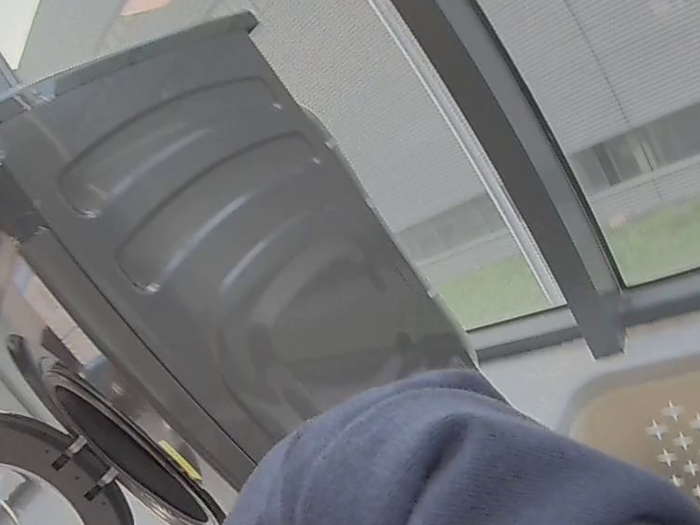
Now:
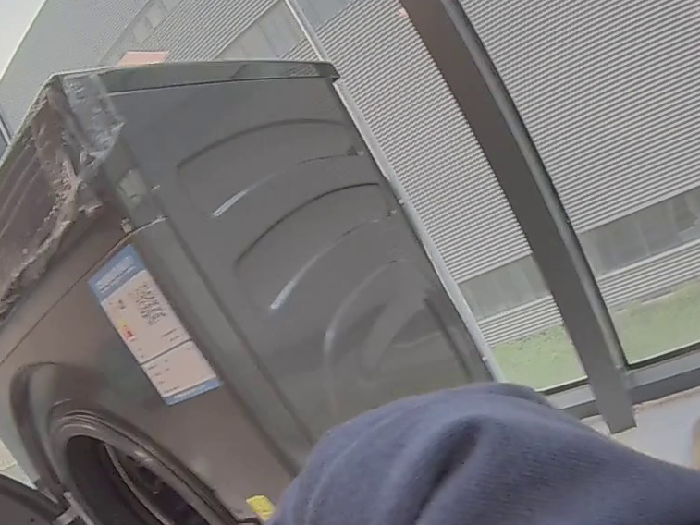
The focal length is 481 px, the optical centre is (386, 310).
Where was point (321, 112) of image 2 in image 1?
[235, 70]
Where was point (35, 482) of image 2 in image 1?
[50, 419]
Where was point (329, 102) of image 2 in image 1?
[247, 57]
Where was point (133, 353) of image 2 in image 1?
[54, 332]
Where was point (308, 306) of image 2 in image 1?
[197, 276]
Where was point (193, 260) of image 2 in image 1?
[75, 257]
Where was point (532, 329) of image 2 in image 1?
[523, 251]
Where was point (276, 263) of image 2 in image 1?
[162, 242]
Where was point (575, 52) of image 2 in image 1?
out of view
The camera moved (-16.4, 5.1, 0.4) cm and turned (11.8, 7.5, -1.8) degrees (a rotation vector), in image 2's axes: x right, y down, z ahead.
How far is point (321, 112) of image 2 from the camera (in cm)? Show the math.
Match in image 1: (235, 70)
Lens distortion: too large to triangulate
Depth by eye ≈ 52.0 cm
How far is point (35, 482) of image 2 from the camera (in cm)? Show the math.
Match in image 1: (50, 419)
Lens distortion: too large to triangulate
Depth by eye ≈ 59.4 cm
